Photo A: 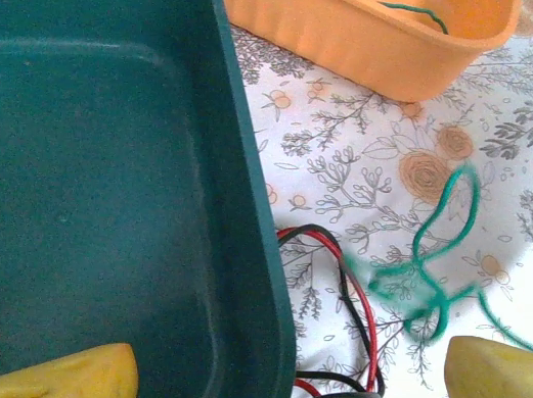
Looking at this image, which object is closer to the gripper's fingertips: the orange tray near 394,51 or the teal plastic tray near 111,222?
the teal plastic tray
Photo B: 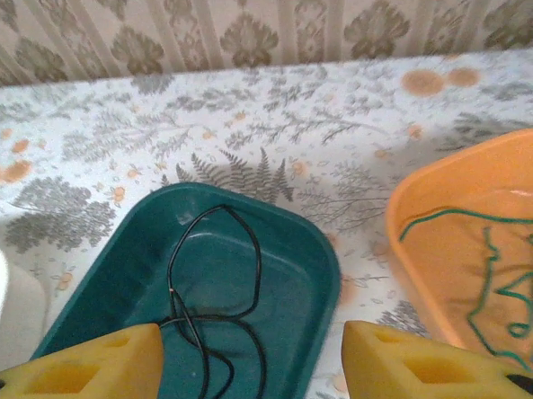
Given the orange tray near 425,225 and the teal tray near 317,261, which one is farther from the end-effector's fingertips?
the orange tray
